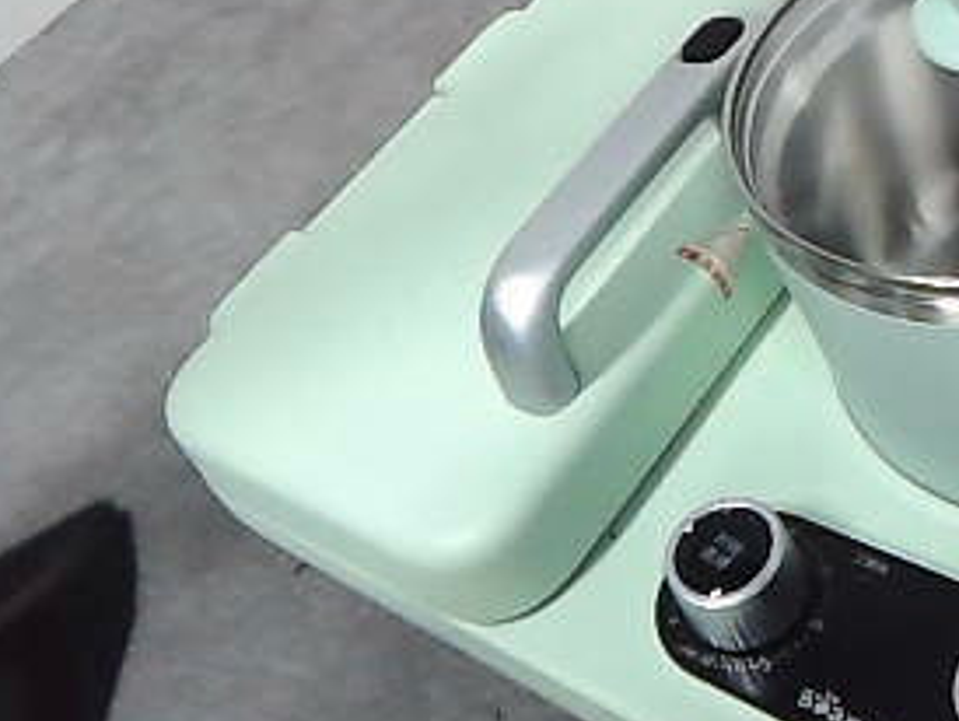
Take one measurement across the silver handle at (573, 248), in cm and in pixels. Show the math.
True size ≈ 10.6 cm
Edge pixels: (505, 393), (658, 71)
Apparent size = sqrt((658 - 505)^2 + (393 - 71)^2) = 357 px
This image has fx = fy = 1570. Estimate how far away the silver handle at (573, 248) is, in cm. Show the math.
Depth = focal length * true size / apparent size = 1570 * 10.6 / 357 = 46.6 cm
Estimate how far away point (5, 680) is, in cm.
10.1
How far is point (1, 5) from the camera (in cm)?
155.8
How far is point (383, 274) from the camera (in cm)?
51.2
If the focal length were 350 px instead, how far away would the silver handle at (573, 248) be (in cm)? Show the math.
Depth = focal length * true size / apparent size = 350 * 10.6 / 357 = 10.4 cm
